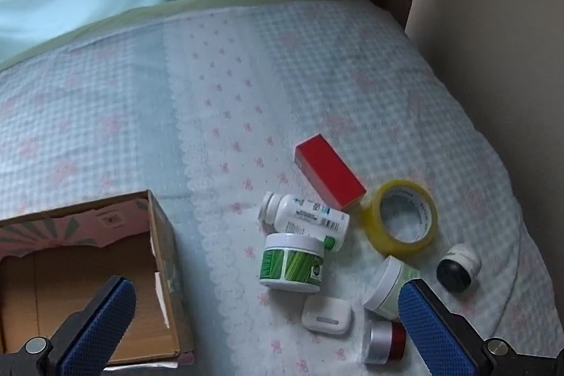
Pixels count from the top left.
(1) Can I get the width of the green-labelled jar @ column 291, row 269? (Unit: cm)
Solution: Approximately 6 cm
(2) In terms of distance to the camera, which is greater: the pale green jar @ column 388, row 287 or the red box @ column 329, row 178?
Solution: The red box
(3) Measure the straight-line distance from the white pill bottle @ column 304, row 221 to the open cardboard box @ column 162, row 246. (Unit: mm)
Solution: Approximately 158 mm
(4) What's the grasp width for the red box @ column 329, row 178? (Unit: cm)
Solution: Approximately 5 cm
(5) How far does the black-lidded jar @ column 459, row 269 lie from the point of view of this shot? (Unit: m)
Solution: Approximately 0.32 m
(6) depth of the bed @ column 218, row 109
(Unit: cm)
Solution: Approximately 46 cm
